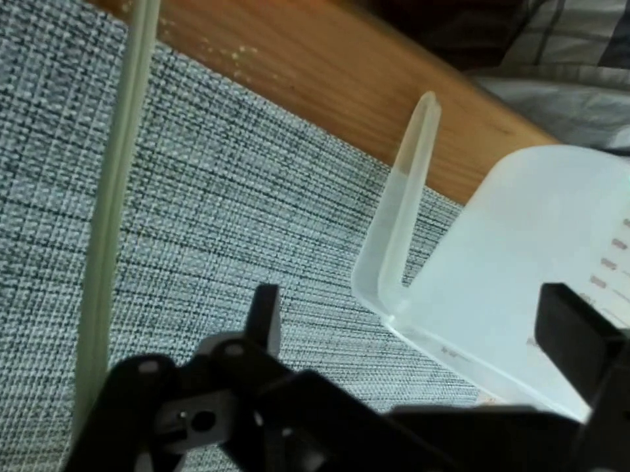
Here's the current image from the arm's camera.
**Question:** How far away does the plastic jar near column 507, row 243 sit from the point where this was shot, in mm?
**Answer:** 219 millimeters

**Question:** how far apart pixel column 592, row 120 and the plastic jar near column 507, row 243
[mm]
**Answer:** 478 millimeters

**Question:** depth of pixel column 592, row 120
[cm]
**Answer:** 59.5 centimeters

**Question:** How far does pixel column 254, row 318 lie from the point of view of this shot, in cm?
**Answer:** 13.1 centimeters

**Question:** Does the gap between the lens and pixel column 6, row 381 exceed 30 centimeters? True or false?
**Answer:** false

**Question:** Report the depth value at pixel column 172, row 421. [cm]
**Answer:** 11.0 centimeters

